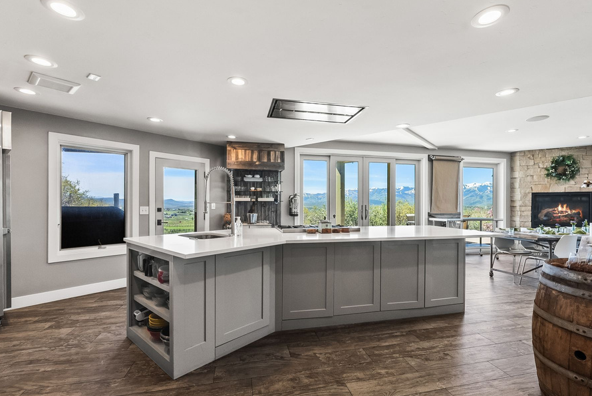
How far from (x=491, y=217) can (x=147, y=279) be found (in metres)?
7.81

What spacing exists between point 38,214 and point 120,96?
191cm

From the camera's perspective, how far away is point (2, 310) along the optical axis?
290 cm

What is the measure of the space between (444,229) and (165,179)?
4.12m

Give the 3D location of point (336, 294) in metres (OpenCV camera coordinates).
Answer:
(0.39, 0.93, 2.87)

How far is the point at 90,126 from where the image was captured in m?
4.13

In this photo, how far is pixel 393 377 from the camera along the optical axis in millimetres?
1983

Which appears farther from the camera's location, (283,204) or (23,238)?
(283,204)

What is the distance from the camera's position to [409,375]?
6.57 ft

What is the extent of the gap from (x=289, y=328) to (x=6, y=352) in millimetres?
2243

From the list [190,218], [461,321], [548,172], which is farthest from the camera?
[548,172]

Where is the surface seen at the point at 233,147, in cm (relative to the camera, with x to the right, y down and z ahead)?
(-105, -84, 517)

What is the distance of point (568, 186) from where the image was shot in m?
6.54

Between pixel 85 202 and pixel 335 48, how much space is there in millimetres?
3908

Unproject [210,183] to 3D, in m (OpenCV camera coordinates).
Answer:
(-1.49, -0.25, 5.34)

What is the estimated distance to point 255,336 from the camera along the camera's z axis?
8.39 ft

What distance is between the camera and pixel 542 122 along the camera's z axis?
4640 mm

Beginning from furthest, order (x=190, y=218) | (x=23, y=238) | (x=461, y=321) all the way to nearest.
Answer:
(x=190, y=218), (x=23, y=238), (x=461, y=321)

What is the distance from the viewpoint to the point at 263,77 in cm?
256

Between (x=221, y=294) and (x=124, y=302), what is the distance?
83.2 inches

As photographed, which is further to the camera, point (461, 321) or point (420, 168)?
point (420, 168)

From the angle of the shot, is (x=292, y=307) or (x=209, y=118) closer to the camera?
(x=292, y=307)

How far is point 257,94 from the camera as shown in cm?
298
